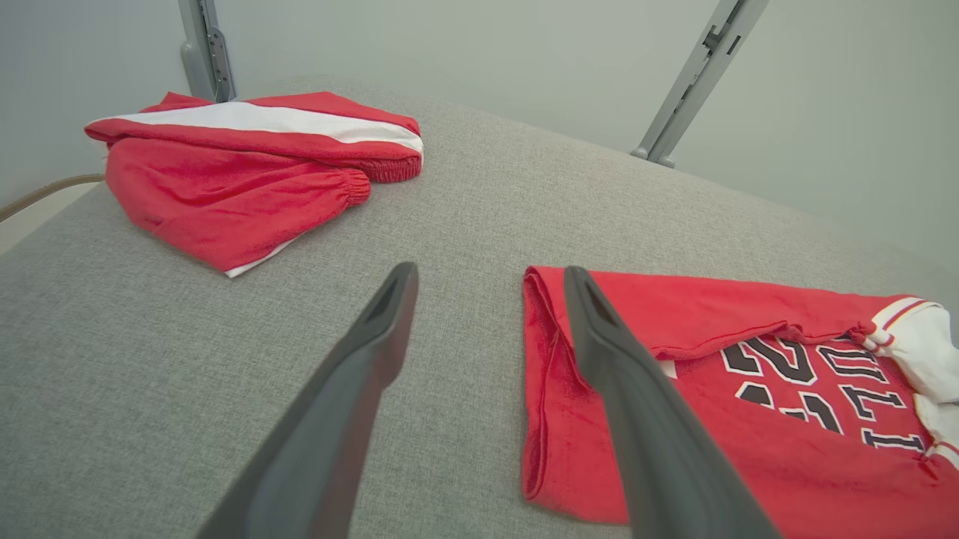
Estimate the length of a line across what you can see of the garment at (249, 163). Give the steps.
True span: about 19.0 cm
Edge pixels: (127, 213), (380, 110)
Span in the image = sqrt((380 - 127)^2 + (213 - 110)^2) = 273 px
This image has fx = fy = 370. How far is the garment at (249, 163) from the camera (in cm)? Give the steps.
Distance from the camera = focal length * true span / span in the image = 370 * 19.0 / 273 = 25.8 cm
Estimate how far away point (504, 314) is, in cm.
24.0
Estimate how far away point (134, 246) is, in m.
0.219
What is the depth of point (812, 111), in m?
0.726
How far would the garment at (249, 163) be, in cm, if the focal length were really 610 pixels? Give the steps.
Distance from the camera = focal length * true span / span in the image = 610 * 19.0 / 273 = 42.5 cm
